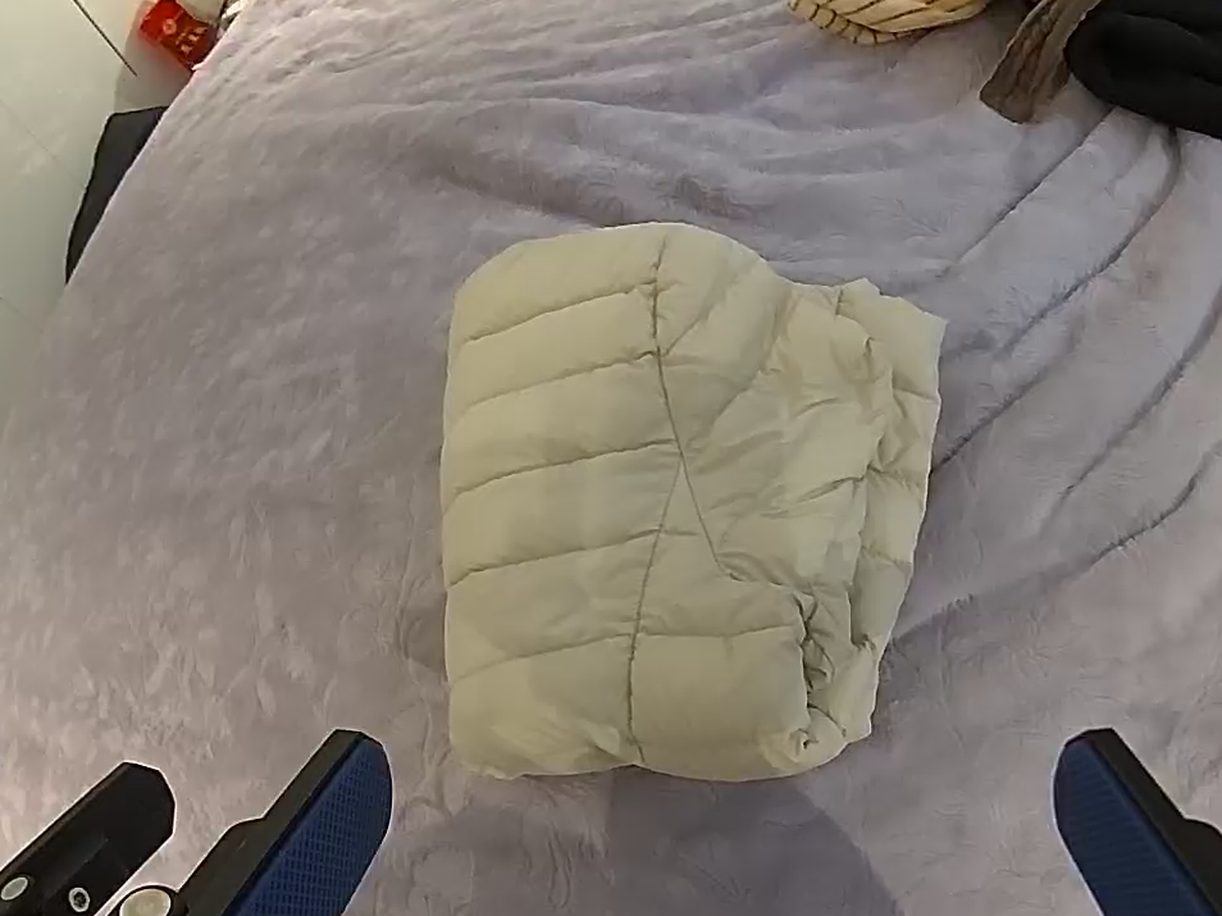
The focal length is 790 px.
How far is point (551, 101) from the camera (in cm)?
60.9
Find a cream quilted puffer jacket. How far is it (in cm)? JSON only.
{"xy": [687, 452], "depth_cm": 34.7}
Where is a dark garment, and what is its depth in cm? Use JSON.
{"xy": [1191, 59], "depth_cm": 42.1}
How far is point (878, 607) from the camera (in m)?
0.335
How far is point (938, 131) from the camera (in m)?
0.521
